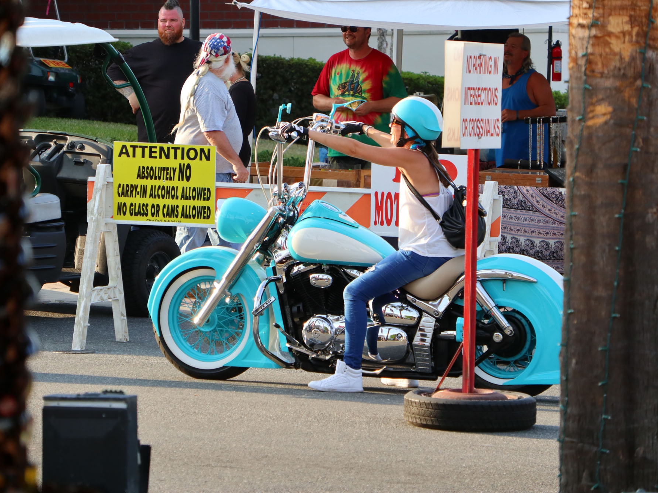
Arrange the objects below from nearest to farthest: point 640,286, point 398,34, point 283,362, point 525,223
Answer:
point 640,286 < point 283,362 < point 525,223 < point 398,34

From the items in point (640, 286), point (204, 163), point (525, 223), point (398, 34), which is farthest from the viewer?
point (398, 34)

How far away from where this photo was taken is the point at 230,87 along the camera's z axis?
58.9 feet

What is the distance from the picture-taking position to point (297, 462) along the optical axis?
876cm

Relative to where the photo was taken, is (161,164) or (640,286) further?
(161,164)

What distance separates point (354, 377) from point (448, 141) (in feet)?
6.90

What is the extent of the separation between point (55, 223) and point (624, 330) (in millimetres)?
9407

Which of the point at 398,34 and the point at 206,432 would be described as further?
the point at 398,34

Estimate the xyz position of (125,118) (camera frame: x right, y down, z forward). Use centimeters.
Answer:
(-394, -247, 3796)

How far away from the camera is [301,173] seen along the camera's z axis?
63.4 feet

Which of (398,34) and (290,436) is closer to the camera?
(290,436)

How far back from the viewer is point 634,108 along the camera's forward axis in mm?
5917

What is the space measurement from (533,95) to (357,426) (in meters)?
11.7

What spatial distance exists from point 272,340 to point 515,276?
1.62 metres

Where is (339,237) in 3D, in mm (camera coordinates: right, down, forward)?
(61, -48, 11140)

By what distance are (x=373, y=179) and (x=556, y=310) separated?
10.5ft

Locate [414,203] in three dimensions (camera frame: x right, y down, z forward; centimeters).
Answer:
(48, -24, 1095)

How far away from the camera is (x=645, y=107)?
5.92 m

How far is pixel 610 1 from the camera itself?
595cm

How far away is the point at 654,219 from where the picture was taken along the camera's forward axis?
19.8 feet

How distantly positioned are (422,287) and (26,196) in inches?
138

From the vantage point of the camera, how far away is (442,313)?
36.1 feet

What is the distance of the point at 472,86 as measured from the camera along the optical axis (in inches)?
376
